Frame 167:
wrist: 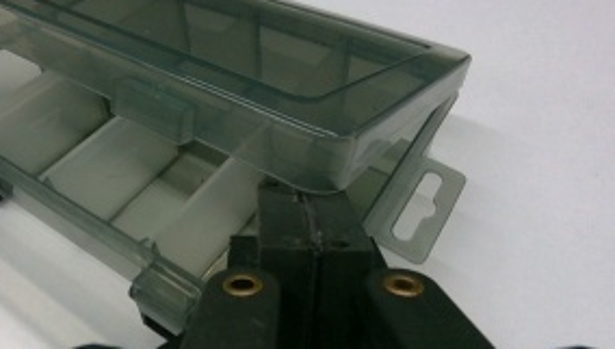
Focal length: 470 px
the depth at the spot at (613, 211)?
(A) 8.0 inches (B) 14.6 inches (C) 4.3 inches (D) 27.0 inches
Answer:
A
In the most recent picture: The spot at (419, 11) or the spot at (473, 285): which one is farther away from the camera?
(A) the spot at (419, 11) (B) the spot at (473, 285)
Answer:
A
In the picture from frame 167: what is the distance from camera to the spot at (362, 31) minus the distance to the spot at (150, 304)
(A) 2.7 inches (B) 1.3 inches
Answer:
A
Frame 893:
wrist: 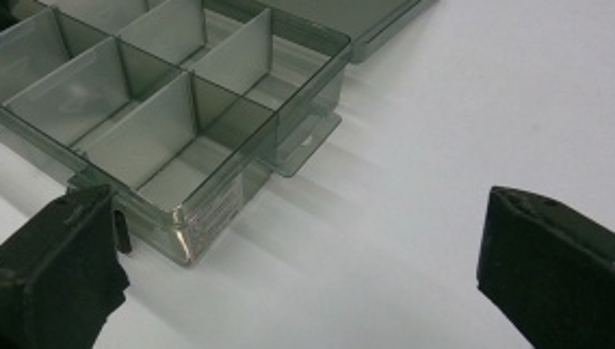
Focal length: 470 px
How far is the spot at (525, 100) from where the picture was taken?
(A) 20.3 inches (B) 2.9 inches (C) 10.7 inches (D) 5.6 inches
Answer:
C
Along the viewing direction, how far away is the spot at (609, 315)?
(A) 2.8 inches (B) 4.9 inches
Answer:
A
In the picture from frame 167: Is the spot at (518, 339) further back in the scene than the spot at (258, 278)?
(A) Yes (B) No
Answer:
A
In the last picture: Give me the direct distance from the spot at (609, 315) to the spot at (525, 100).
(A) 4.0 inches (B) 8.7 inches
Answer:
B
